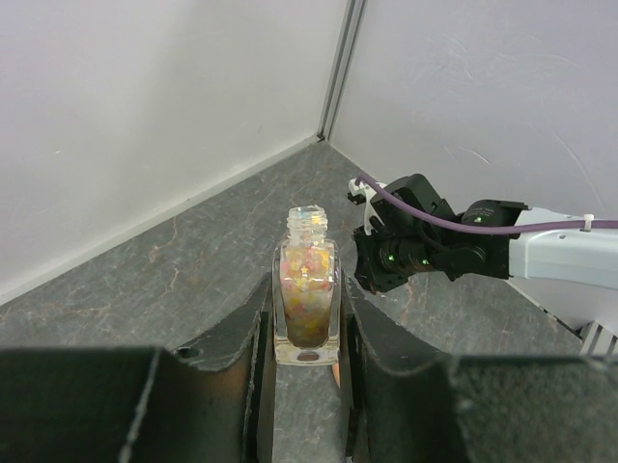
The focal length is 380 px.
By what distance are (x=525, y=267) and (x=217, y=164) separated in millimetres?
593

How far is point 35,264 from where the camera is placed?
592mm

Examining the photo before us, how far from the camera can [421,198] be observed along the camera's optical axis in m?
0.424

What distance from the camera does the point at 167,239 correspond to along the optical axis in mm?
685

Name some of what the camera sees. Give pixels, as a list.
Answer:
- uncapped glass polish bottle (307, 290)

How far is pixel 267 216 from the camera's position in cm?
76.3

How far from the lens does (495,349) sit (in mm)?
668

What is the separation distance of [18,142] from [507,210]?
584mm

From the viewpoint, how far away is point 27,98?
442mm

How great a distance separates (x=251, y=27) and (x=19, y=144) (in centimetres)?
37.9

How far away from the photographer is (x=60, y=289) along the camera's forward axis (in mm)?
593

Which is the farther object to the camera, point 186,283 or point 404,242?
point 186,283

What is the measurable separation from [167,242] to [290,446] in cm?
39.7

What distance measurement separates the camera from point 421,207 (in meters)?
0.422

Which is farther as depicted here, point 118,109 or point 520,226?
point 118,109

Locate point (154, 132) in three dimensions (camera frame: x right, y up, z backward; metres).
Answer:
(-0.257, 0.162, -0.607)

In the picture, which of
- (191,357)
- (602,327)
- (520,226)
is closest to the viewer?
(191,357)

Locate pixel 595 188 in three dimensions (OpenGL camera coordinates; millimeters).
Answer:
(473, 75, -630)
